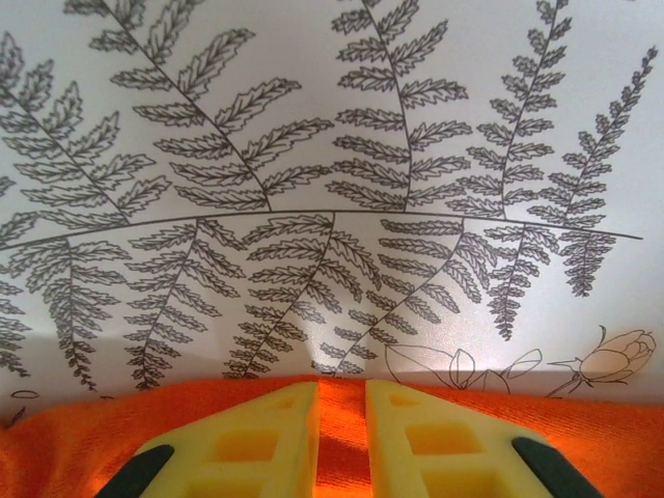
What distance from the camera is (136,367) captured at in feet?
0.28

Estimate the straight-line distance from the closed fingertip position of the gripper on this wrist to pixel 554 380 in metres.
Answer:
0.05

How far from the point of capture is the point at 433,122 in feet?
0.23

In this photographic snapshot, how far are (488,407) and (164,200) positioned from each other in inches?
3.36

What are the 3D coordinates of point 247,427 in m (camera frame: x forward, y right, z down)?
(0.070, -0.015, 0.031)

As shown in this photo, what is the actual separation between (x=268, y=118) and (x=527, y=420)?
90mm

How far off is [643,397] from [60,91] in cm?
14.8

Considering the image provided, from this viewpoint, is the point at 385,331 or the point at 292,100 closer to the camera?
the point at 292,100

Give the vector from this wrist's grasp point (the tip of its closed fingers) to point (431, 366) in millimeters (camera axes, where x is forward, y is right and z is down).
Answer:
(0, 20, -7)

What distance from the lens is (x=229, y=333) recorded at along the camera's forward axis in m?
0.08

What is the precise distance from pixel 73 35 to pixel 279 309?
5.6 centimetres

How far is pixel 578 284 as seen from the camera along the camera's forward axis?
0.289ft

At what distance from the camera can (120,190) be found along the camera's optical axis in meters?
0.07

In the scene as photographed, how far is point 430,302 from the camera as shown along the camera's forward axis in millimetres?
86

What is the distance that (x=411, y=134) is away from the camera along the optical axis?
0.227 ft

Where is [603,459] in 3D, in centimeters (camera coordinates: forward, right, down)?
(10.0, 6.7, 5.2)

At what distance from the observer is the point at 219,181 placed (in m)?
0.07

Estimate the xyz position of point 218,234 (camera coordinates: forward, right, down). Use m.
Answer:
(0.073, -0.021, -0.003)

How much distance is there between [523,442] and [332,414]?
0.04 metres

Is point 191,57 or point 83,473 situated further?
point 83,473

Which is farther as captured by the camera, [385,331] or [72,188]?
[385,331]

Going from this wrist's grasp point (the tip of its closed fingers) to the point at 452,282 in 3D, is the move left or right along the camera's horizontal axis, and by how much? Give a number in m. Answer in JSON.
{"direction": "right", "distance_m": 0.023}

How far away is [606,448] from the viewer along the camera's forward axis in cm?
9.9
